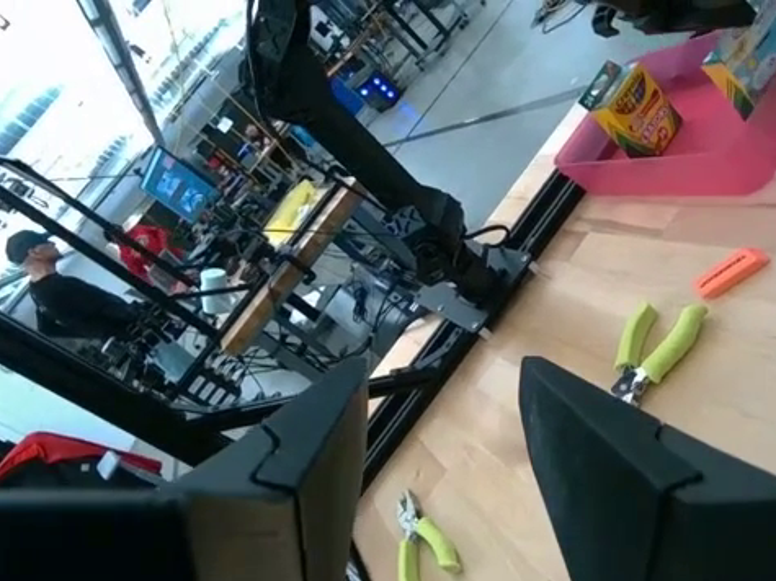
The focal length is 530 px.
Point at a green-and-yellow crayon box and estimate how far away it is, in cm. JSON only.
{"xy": [624, 100], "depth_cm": 59.5}
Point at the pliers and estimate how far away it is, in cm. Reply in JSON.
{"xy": [639, 372], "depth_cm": 44.5}
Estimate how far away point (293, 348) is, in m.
2.033
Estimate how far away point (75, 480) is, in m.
2.460
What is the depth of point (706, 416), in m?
0.397
